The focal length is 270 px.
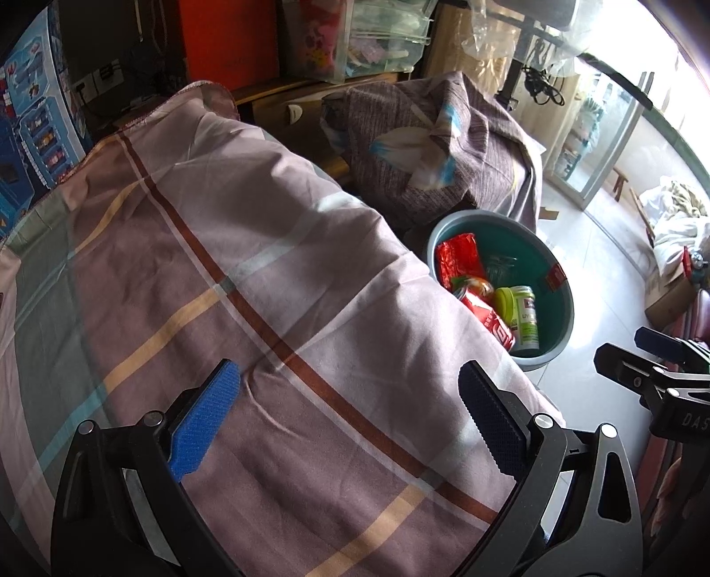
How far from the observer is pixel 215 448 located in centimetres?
13.9

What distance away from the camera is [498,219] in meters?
0.359

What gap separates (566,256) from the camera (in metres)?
0.951

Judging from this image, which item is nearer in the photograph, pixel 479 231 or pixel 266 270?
pixel 266 270

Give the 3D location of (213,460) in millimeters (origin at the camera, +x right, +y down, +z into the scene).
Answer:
(-86, 110, 134)

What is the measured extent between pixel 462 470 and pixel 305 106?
2.148ft

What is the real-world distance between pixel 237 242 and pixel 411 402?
0.188 metres

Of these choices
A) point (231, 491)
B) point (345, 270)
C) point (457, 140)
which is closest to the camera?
point (231, 491)

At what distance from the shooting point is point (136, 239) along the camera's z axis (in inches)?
8.75

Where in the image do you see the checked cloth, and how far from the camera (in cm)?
(221,289), 20.0 cm

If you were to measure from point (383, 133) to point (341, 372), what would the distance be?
359 mm

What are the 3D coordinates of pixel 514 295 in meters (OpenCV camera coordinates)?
(0.225, 0.010, 0.318)

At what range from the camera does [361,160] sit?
1.257 feet

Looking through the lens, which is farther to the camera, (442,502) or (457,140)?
(457,140)

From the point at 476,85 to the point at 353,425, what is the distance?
2.099ft

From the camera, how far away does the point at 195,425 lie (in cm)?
6.7

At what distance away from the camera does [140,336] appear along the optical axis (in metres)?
0.173

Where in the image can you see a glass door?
[621,132]

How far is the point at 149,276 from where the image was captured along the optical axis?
202 mm
